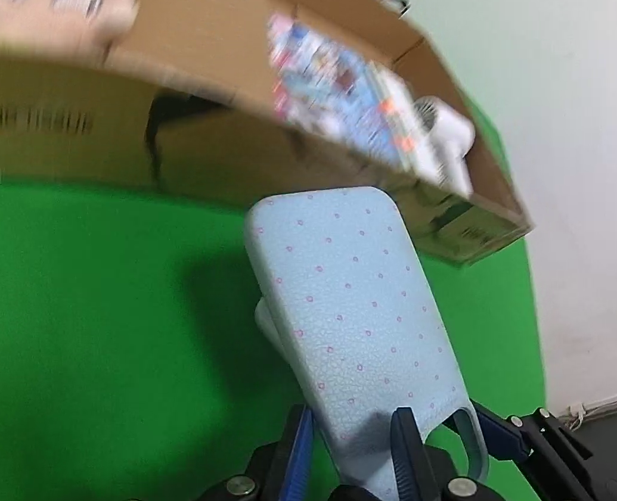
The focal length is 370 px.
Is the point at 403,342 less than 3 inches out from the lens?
No
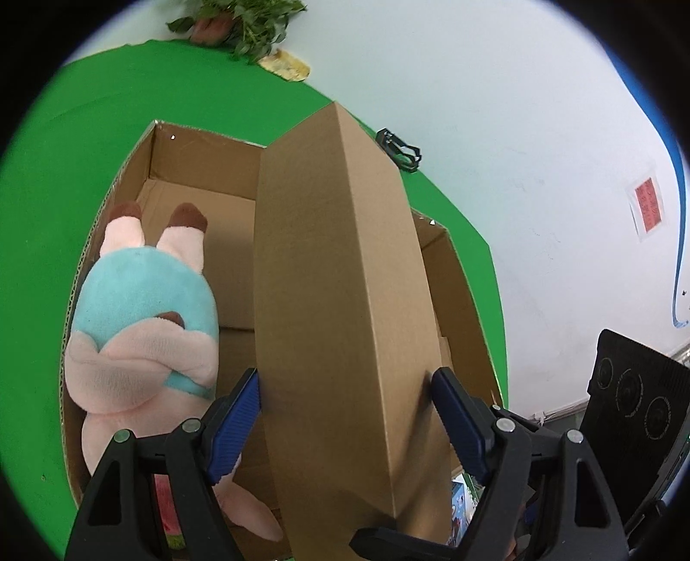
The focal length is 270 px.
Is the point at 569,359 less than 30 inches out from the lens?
No
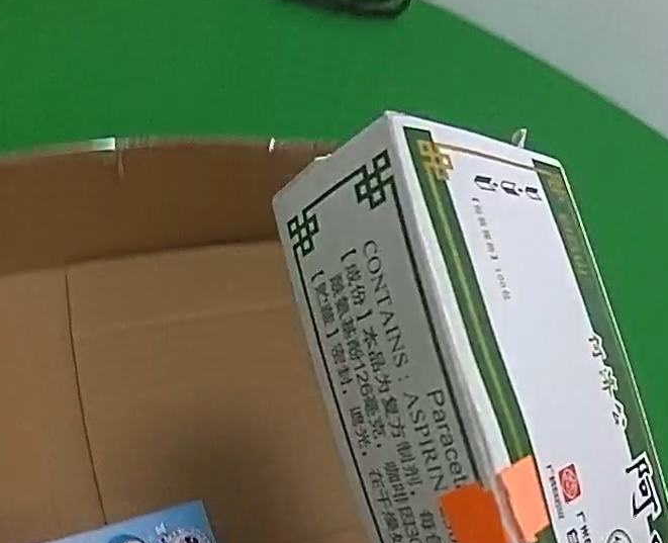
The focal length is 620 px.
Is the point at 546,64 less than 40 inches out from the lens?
Yes
